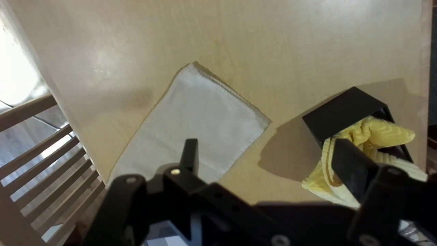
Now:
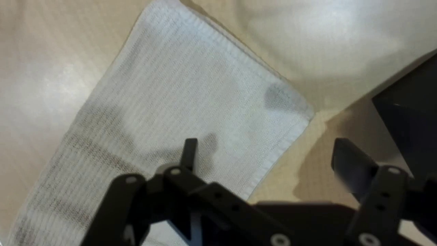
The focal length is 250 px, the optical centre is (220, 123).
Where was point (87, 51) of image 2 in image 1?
[149, 90]
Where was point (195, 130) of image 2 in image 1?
[204, 130]
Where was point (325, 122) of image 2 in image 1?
[276, 128]
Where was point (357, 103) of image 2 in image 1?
[294, 119]
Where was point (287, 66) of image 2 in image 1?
[254, 99]
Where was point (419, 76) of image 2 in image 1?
[325, 109]
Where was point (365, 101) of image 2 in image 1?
[298, 118]
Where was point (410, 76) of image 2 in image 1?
[323, 107]
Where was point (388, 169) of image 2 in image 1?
on the gripper
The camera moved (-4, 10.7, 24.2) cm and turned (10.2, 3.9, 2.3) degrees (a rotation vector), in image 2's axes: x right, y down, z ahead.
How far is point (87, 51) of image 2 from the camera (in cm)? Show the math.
Same point in image 1: (149, 90)
Lens distortion: small
Without the rotation = (149, 90) rotated by (-10.2, -3.9, -2.3) degrees = (130, 138)
Shift in y = 138 − 51 = 87 px
Pixels from centre = 138 − 123 = 15 px
Depth = (focal length × move down − pixels from centre × move ahead) ÷ shift = (250 × 10.7 − 15 × 24.2) ÷ 87 = (2675 − 363) ÷ 87 = 2312 ÷ 87 = 26.6 cm
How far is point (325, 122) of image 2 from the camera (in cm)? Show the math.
Same point in image 1: (276, 128)
Lens distortion: small
Without the rotation = (276, 128) rotated by (-10.2, -3.9, -2.3) degrees = (260, 171)
Shift in x = 260 − 325 = -65 px
Pixels from centre = 260 − 220 = 40 px
Depth = (focal length × move right − pixels from centre × move ahead) ÷ shift = (250 × (-4) − 40 × 24.2) ÷ (-65) = (-1000 − 968) ÷ (-65) = -1968 ÷ (-65) = 30.3 cm
